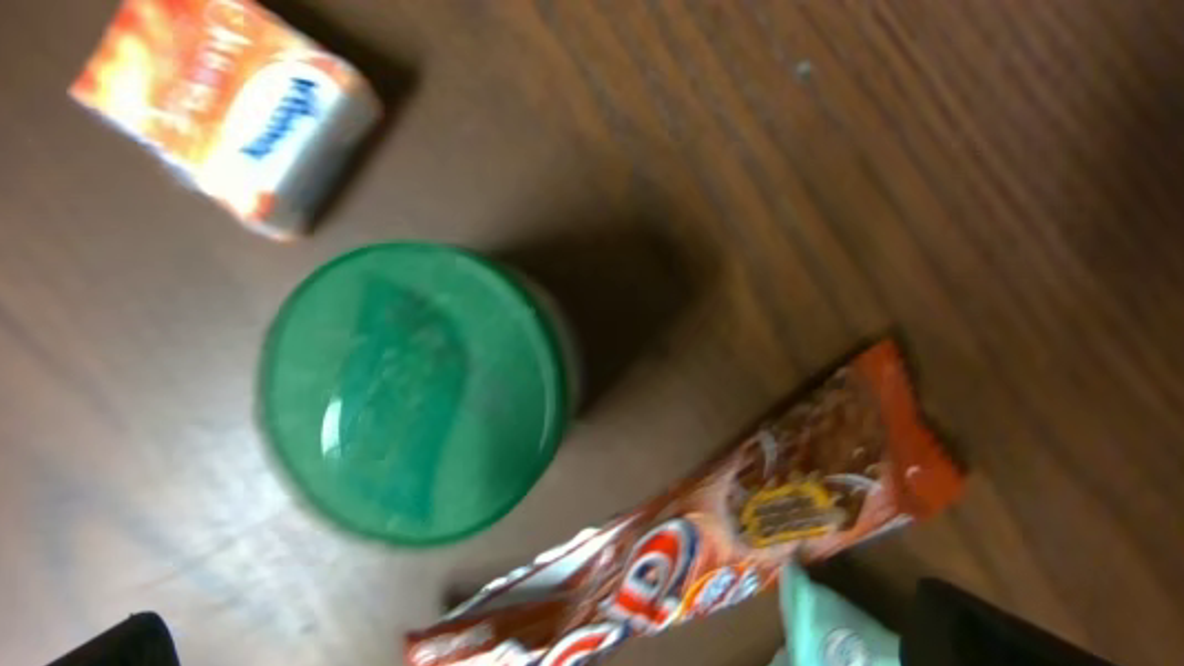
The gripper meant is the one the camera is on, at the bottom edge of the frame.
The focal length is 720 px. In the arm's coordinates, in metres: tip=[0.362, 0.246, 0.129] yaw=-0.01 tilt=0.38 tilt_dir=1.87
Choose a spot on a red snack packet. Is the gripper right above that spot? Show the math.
Red snack packet: pixel (839, 472)
Spot straight below the gripper: (574, 474)
Offset right in the image ≈ 0.077 m
Offset up in the image ≈ 0.005 m
Image right, in the arm's axes = (cos(yaw), sin(yaw)) = (cos(-0.01), sin(-0.01)) = (1.000, -0.010)
Image up, in the arm's axes = (-sin(yaw), cos(yaw)) = (0.010, 1.000)
Move = offset right × image right + offset up × image up = 0.077 × (1.000, -0.010) + 0.005 × (0.010, 1.000) = (0.077, 0.004) m
New position = tip + move = (0.362, 0.246) + (0.077, 0.004) = (0.439, 0.250) m
Distance to move = √(0.077² + 0.004²) = 0.077 m
Lined up (within 0.02 m)? 0.077 ≥ 0.02, so no
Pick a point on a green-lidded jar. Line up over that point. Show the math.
Green-lidded jar: pixel (417, 355)
Spot straight below the gripper: (574, 474)
Offset right in the image ≈ -0.026 m
Offset up in the image ≈ 0.039 m
Image right, in the arm's axes = (cos(yaw), sin(yaw)) = (cos(-0.01), sin(-0.01)) = (1.000, -0.010)
Image up, in the arm's axes = (-sin(yaw), cos(yaw)) = (0.010, 1.000)
Move = offset right × image right + offset up × image up = -0.026 × (1.000, -0.010) + 0.039 × (0.010, 1.000) = (-0.026, 0.039) m
New position = tip + move = (0.362, 0.246) + (-0.026, 0.039) = (0.336, 0.285) m
Distance to move = √((-0.026)² + 0.039²) = 0.047 m
Lined up before the move (within 0.02 m)? 0.047 ≥ 0.02, so no
